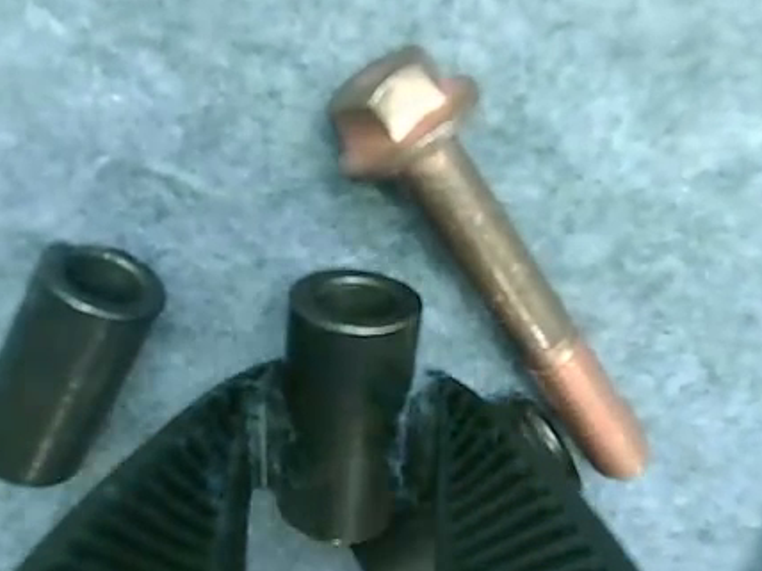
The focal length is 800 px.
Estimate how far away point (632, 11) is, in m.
0.104
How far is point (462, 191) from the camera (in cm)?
10.4
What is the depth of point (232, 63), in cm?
10.8
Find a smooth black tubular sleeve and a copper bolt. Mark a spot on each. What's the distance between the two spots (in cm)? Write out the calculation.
Smooth black tubular sleeve: pixel (91, 305), depth ≈ 10.8 cm
Copper bolt: pixel (396, 114), depth ≈ 9.5 cm
Offset across the image ≈ 4.7 cm
Depth offset = 10.8 - 9.5 = 1.3 cm
Total distance = sqrt(offset across the image^2 + depth offset^2) = sqrt(4.7^2 + 1.3^2) = 4.9 cm
